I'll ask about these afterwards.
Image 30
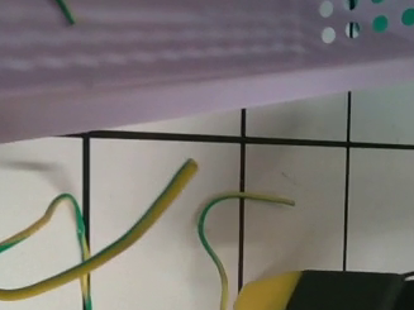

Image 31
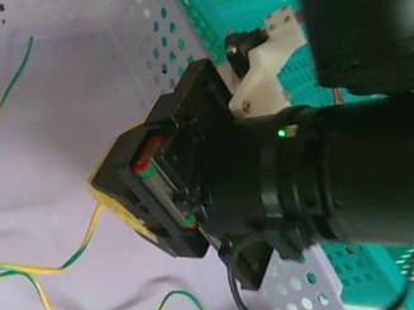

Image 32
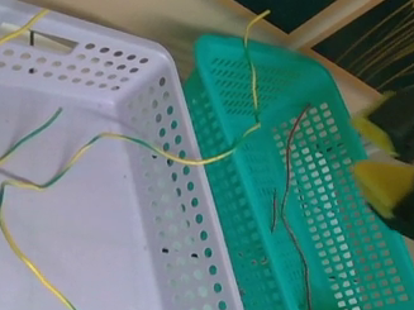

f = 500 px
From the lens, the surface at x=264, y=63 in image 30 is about 29.8 cm away.
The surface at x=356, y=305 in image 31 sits 38.2 cm from the camera.
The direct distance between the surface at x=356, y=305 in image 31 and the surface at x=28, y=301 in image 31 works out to 23.8 cm.
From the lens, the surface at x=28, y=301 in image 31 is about 30.3 cm away.
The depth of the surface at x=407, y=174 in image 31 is 16.8 cm.
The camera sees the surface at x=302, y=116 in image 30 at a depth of 32.6 cm.
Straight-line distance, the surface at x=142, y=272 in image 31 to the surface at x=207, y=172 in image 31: 15.8 cm.
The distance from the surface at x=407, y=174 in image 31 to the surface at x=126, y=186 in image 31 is 12.1 cm.
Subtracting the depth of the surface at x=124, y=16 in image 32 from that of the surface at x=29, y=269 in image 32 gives -16.5 cm.
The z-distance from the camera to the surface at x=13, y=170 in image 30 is 20.3 cm.
